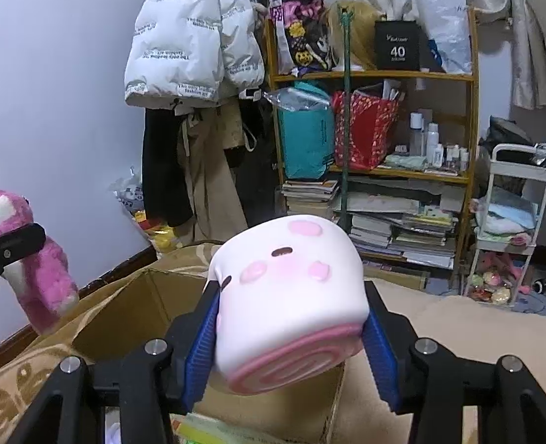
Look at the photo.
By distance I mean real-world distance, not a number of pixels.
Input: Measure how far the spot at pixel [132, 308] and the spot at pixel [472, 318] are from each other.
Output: ~45.2 cm
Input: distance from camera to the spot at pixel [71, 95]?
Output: ~91.6 cm
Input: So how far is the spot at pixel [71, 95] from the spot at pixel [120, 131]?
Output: ~28.0 cm
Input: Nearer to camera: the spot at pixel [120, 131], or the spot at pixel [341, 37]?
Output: the spot at pixel [341, 37]
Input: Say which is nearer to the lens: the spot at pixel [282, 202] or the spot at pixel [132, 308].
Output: the spot at pixel [132, 308]
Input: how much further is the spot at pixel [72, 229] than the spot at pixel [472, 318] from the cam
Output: ~69.3 cm
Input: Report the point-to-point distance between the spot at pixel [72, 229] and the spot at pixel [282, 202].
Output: ~87.6 cm
